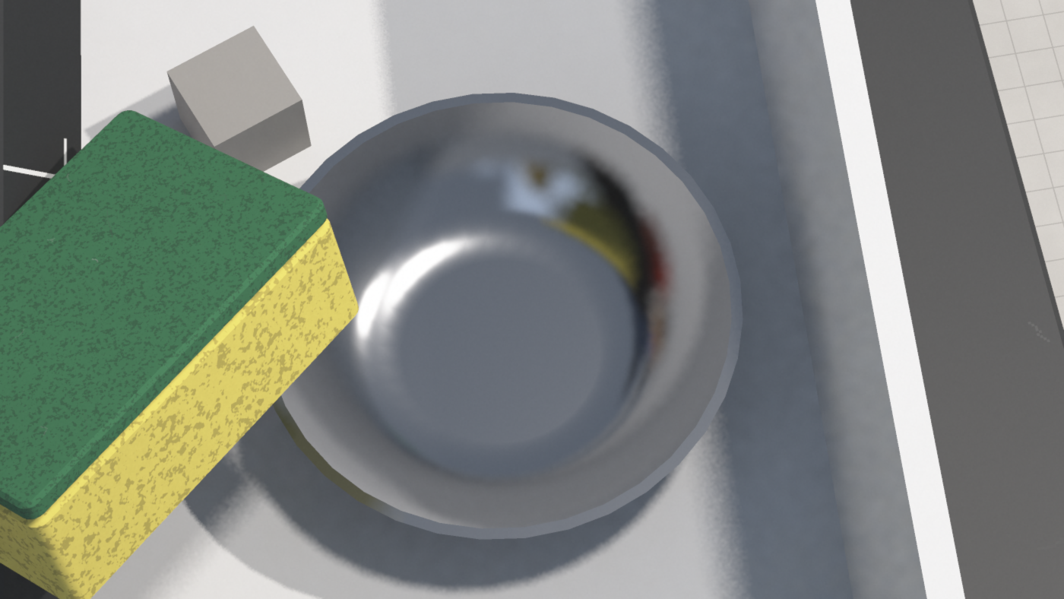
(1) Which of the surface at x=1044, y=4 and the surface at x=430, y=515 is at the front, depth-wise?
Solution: The surface at x=430, y=515.
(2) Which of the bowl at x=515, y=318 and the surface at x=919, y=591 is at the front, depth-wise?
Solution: The surface at x=919, y=591.
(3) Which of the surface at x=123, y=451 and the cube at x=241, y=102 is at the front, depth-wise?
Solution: The surface at x=123, y=451.
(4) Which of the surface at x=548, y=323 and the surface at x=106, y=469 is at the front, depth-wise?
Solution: The surface at x=106, y=469.
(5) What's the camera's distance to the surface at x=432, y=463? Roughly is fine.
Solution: About 75 cm.
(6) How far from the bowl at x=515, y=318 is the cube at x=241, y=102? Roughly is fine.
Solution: About 10 cm.
